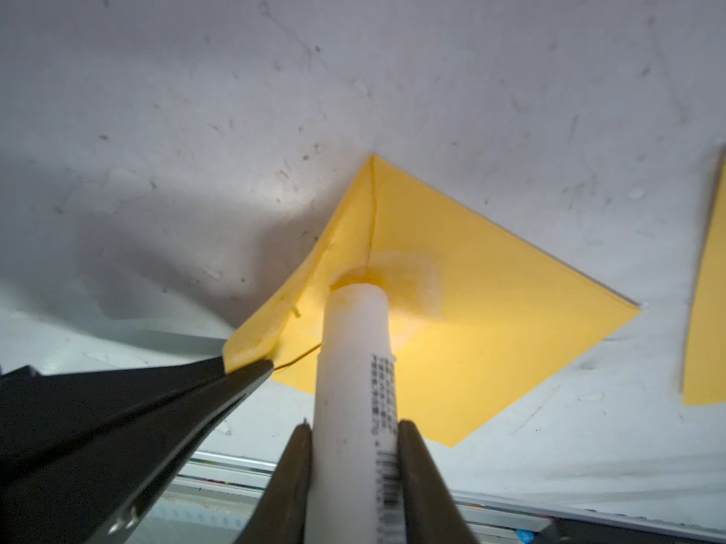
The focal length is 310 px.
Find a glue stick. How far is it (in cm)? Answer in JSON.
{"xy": [355, 492], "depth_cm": 7.0}
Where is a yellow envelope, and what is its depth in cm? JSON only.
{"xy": [497, 314], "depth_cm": 11.7}
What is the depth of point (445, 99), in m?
0.079
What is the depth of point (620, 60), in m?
0.072
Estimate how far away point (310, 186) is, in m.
0.094
